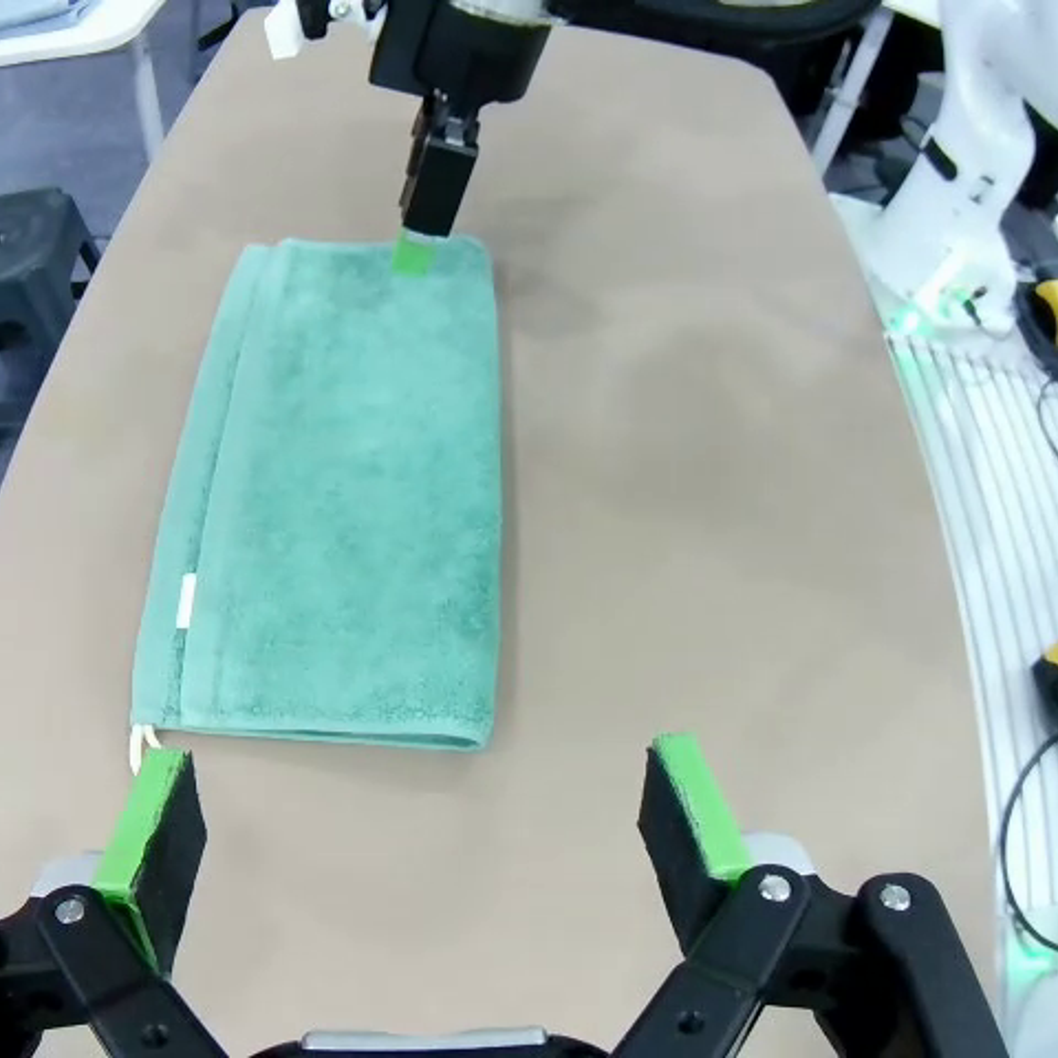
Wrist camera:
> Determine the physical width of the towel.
Around 7 inches, I'd say.
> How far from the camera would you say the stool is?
47 inches from the camera.
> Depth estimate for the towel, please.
Approximately 17 inches.
